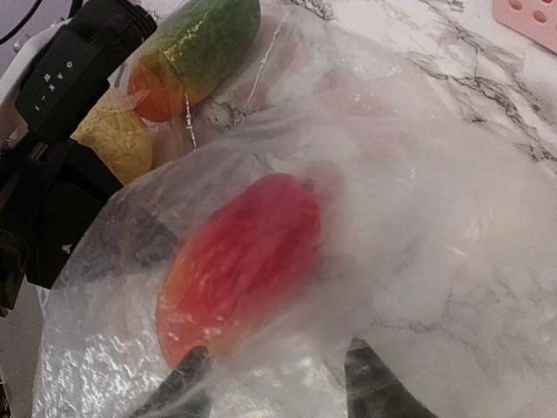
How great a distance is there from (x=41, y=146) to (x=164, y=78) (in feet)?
0.32

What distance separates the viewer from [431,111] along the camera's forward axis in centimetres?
13.4

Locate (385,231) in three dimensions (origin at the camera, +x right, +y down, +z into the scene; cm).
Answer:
(5.3, 1.1, 13.5)

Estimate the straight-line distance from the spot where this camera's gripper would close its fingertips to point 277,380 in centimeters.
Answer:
6.3

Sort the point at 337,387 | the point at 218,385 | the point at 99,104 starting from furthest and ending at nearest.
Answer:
the point at 99,104 > the point at 218,385 > the point at 337,387

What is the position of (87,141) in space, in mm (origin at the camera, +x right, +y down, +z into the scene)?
(-126, -45, 175)

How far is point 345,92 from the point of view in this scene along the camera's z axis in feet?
0.52

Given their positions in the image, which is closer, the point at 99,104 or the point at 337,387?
the point at 337,387

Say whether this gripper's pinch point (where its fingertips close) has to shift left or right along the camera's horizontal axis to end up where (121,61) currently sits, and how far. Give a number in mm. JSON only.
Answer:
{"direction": "left", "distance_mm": 45}

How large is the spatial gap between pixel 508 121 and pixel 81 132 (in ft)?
0.84

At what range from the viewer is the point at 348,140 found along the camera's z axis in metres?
0.15

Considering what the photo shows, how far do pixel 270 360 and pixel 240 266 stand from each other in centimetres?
6.5

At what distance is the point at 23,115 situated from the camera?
71 mm

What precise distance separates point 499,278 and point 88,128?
0.25 m

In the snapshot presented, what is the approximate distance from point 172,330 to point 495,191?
0.16 meters

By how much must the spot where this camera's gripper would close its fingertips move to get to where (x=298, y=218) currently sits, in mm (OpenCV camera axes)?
(9, -46, 31)

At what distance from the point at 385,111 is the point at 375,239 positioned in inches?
2.66

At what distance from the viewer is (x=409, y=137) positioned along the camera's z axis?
138 mm

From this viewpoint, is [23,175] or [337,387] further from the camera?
[337,387]

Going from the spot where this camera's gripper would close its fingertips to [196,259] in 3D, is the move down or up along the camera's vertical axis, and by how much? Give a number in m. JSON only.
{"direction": "up", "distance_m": 0.029}

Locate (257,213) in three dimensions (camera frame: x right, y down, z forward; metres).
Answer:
(-0.006, 0.003, 0.127)

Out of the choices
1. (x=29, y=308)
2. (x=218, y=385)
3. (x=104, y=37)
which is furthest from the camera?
(x=29, y=308)

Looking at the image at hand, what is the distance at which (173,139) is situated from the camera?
0.716 ft

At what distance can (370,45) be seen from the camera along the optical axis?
15.8cm

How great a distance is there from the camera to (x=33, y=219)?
87mm

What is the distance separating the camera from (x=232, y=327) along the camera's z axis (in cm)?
12.0
